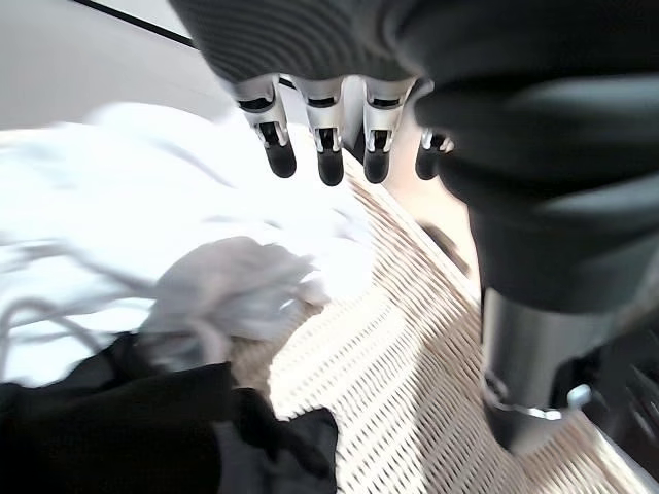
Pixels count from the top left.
Question: please estimate depth for the point at (527, 283)
a. 64 mm
b. 40 mm
Answer: a

Question: Checking: how far is the point at (1, 242) from the point at (527, 283)?
a. 258 mm
b. 71 mm
c. 135 mm
d. 37 mm
Answer: a

Question: how far apart the point at (495, 393) and the point at (241, 350)
a. 176 mm
b. 17 mm
c. 81 mm
d. 37 mm
Answer: a

